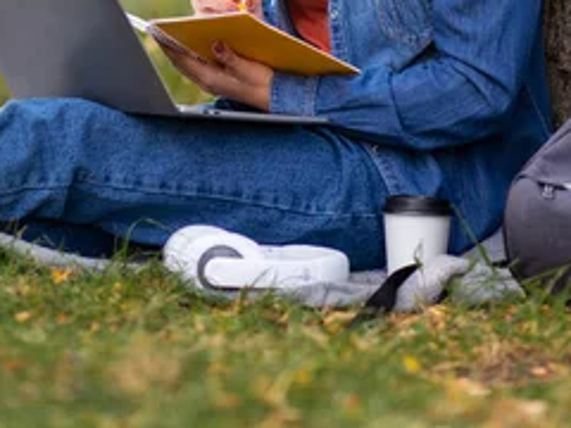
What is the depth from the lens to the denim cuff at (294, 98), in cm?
694.0
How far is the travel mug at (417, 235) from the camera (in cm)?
669.8
